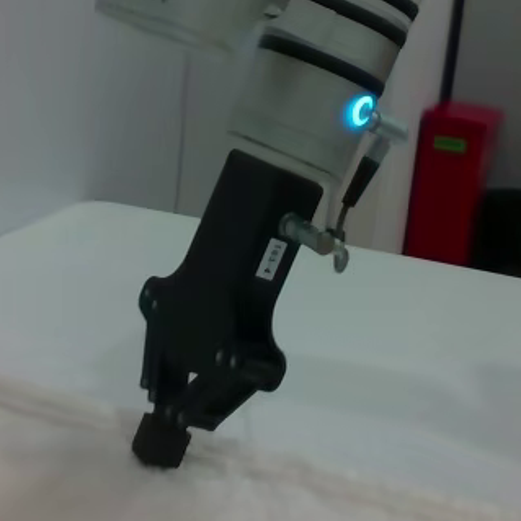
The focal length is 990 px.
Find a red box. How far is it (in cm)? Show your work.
Pixel: (458, 131)
Edges: (416, 175), (484, 189)
Size in pixels = sqrt((484 - 416)**2 + (189 - 175)**2) = 69 px
Actual size ~ 21.3 cm
Depth = focal length * actual size / size in pixels = 990 * 21.3 / 69 = 305.6 cm
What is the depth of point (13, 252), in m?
0.766
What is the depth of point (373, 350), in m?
0.624
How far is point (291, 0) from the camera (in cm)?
40.6
